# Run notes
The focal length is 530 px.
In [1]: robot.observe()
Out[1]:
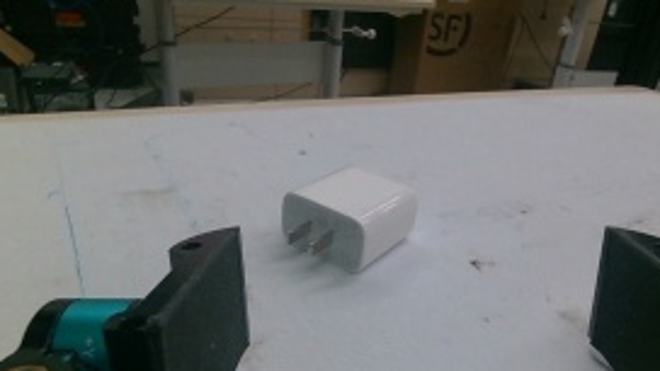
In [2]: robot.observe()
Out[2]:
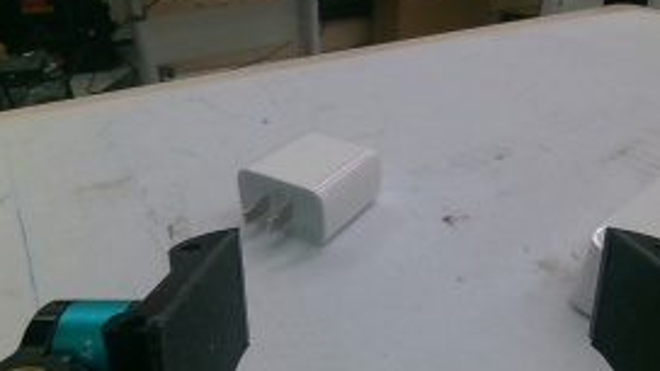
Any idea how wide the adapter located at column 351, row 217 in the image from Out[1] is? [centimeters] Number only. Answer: 5.8
